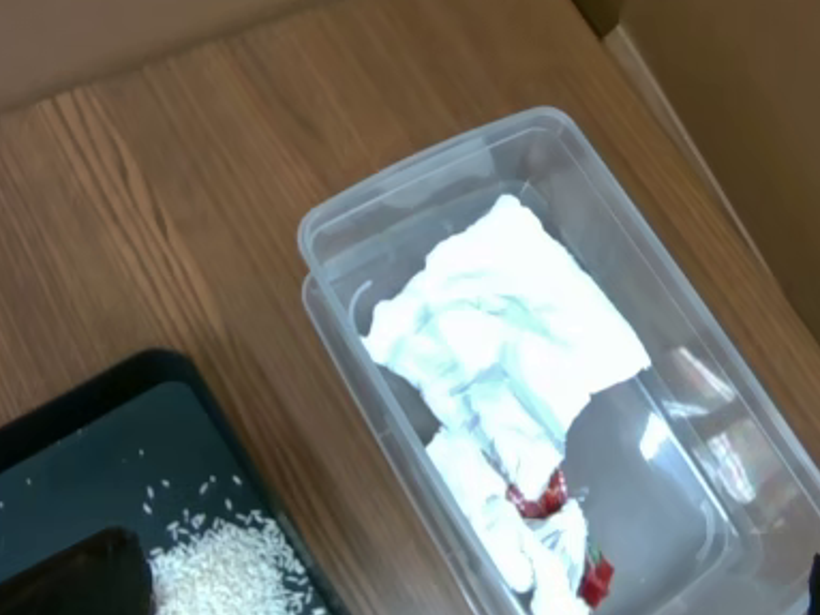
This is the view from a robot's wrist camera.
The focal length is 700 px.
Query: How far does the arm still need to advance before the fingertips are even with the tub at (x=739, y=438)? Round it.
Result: approx. 29 centimetres
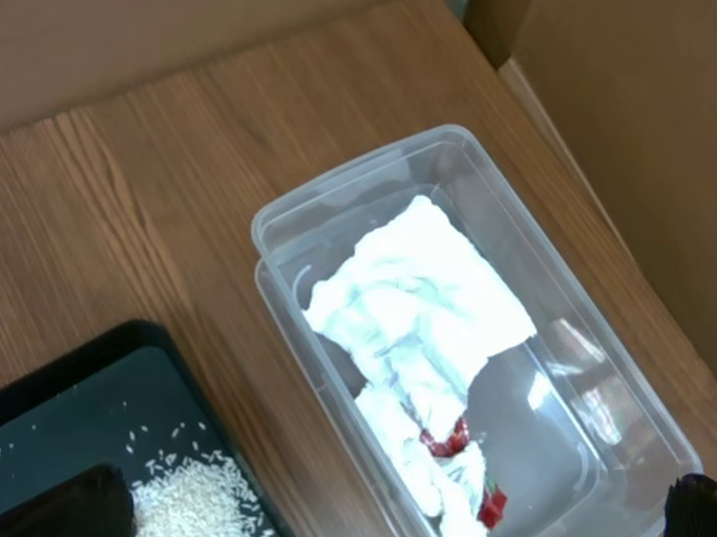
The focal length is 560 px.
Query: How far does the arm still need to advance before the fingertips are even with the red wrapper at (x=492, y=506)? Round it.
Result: approx. 24 centimetres
